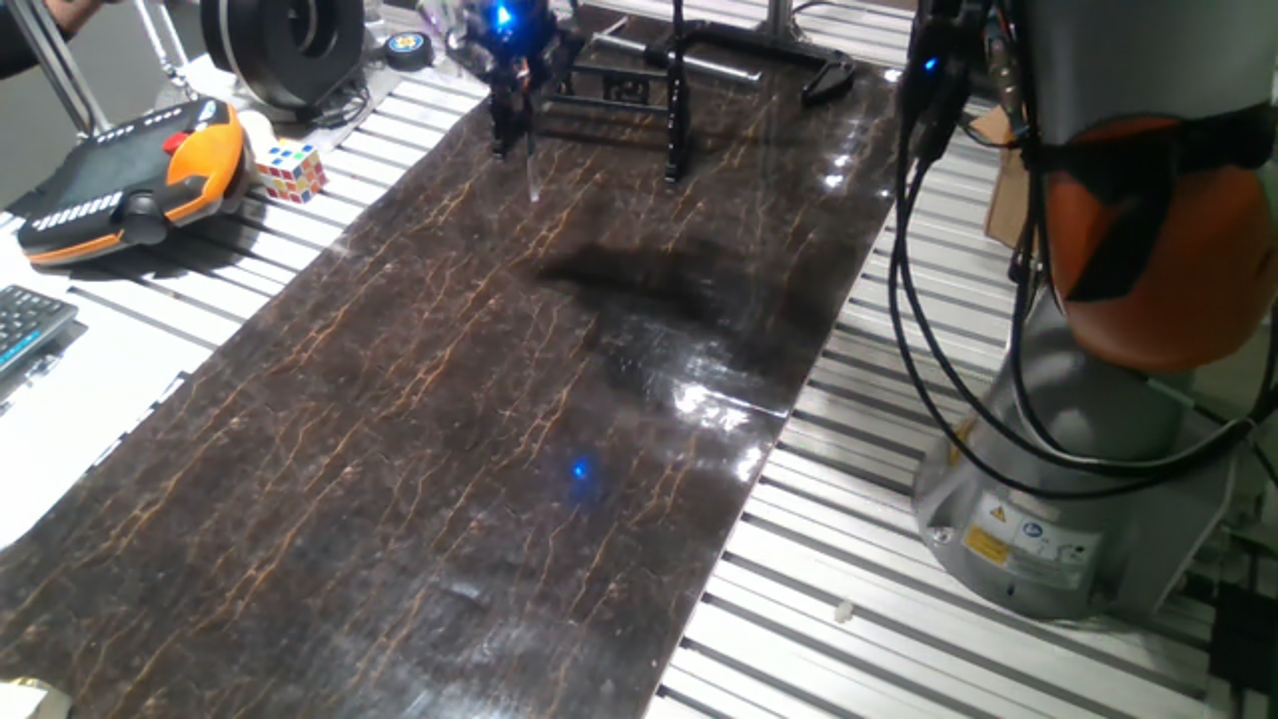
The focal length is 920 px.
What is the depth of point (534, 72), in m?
0.88
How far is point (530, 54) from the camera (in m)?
0.85
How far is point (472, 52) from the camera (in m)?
0.87
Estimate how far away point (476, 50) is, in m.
0.88
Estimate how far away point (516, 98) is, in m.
0.92
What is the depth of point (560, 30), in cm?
84.9
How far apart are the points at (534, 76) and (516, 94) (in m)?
0.04
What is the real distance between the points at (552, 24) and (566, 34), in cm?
2.0
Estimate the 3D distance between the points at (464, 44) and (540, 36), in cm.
7.4
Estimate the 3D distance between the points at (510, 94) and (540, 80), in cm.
4.2
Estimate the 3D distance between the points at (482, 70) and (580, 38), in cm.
10.1
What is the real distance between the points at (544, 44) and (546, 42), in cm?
0.3
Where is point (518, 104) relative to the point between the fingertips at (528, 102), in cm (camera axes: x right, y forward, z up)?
-0.8, -1.4, -0.6
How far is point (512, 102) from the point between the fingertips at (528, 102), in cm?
1.9
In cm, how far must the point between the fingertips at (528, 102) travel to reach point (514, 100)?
2.4
